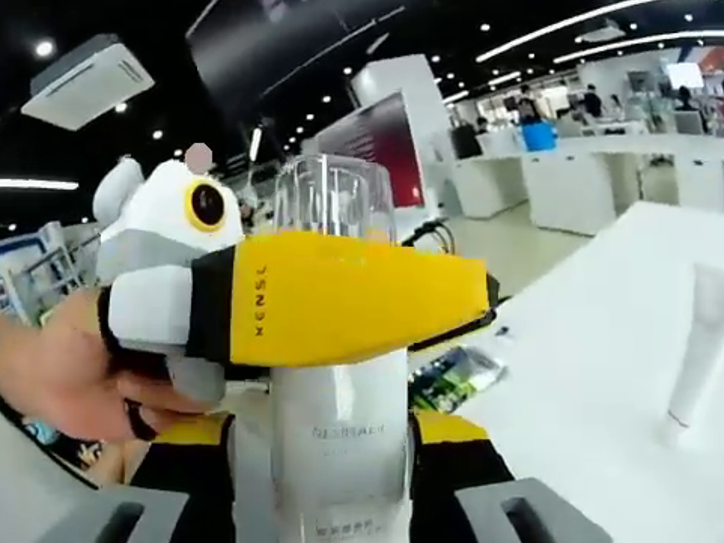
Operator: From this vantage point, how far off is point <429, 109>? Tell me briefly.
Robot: Roughly 416.9 centimeters.
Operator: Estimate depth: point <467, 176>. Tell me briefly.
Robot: About 350.4 centimeters from the camera.
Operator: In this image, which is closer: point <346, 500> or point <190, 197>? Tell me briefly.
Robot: Point <346, 500>, it seems.
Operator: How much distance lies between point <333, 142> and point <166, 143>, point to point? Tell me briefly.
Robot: My estimate is 456.8 centimeters.
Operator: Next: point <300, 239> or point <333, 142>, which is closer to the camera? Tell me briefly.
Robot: That's point <300, 239>.
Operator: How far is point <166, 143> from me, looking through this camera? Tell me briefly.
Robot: Approximately 388.4 centimeters.
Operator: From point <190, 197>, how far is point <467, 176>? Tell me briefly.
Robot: Approximately 377.7 centimeters.
